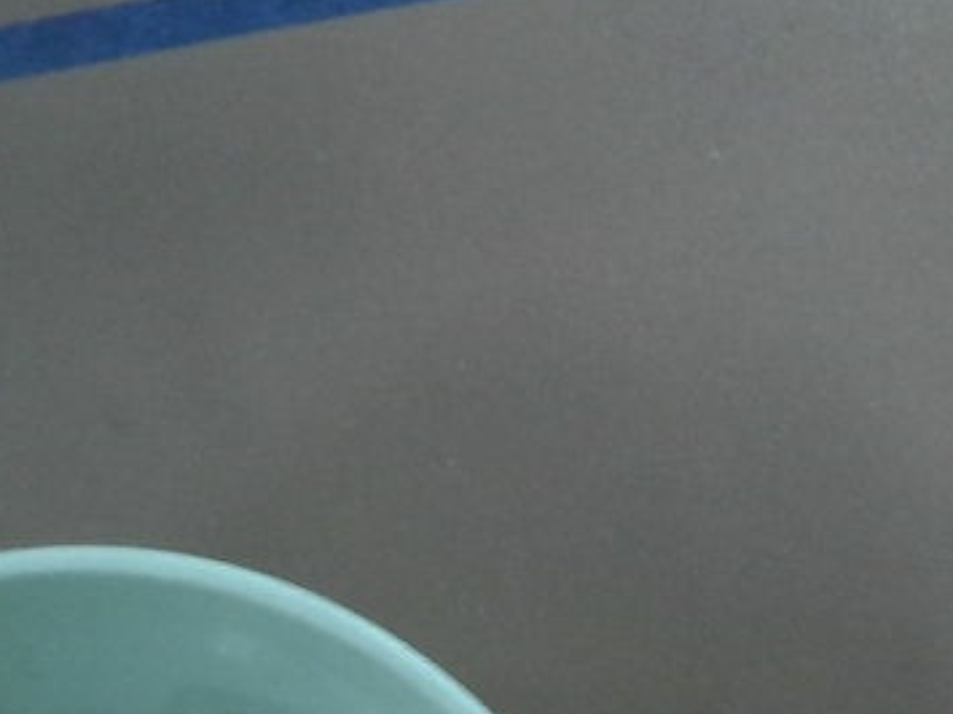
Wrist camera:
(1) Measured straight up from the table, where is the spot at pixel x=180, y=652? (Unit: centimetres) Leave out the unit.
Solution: 3.7
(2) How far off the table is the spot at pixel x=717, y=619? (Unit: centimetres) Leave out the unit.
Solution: 0.0
